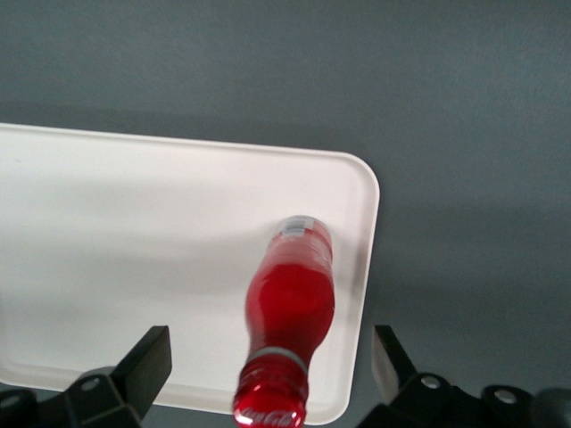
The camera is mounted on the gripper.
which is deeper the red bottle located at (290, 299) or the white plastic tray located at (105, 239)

white plastic tray

